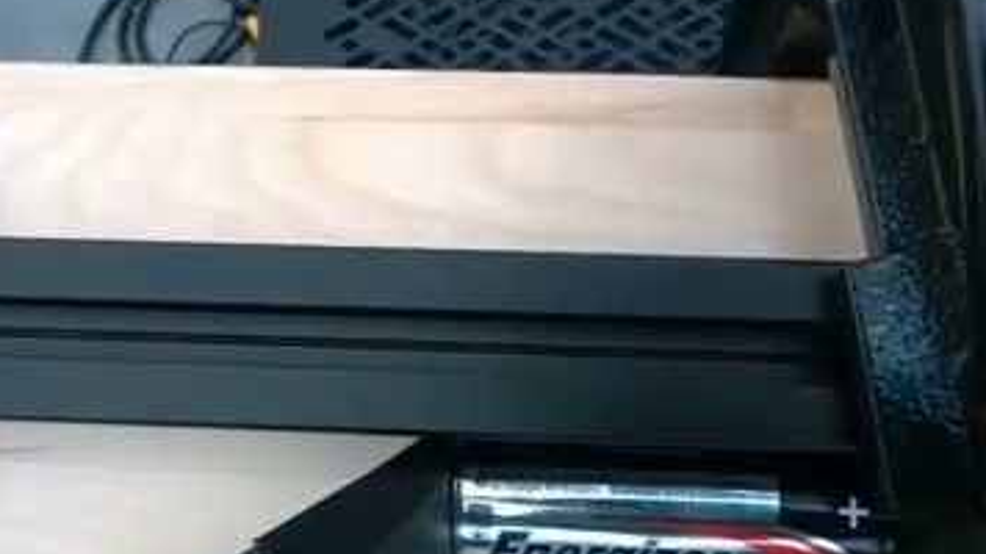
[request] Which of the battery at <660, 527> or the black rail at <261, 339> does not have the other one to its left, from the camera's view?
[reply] The black rail.
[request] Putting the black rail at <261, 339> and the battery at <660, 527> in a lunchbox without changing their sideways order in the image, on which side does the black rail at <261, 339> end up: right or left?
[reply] Left.
